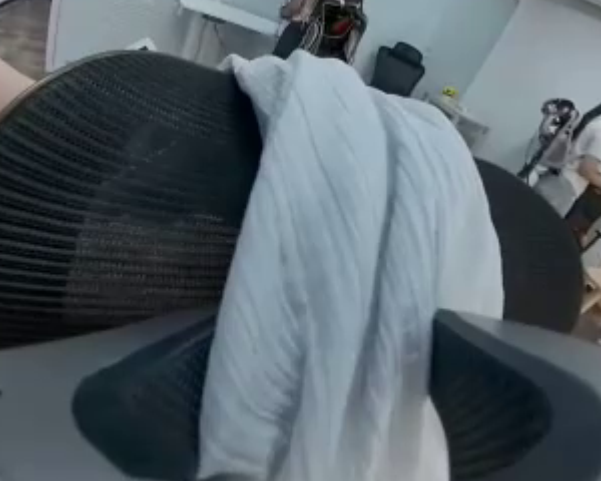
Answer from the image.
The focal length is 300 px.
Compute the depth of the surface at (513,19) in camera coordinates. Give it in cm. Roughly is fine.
265cm
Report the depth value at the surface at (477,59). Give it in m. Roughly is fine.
3.01m
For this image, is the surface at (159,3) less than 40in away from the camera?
no
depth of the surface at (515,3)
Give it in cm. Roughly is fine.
246cm
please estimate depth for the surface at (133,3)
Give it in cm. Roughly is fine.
156cm
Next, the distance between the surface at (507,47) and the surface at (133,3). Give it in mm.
4178mm
